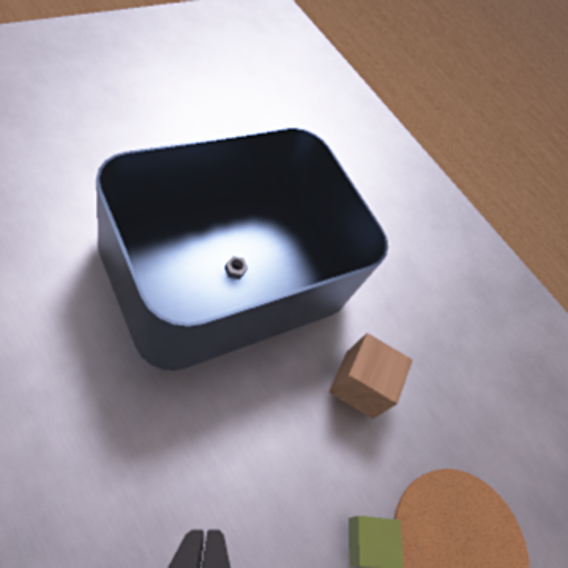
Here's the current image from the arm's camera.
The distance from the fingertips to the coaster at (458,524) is 12.0 inches.
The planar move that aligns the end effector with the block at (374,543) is 3.2 inches right and 6.0 inches down.
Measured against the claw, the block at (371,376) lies right.
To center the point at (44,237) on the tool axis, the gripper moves 5.8 inches left and 1.0 inches up.
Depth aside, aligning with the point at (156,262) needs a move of 2.7 inches left and 0.2 inches up.
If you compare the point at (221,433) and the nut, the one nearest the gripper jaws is the point at (221,433).
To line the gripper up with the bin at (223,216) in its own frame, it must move 1.4 inches up.
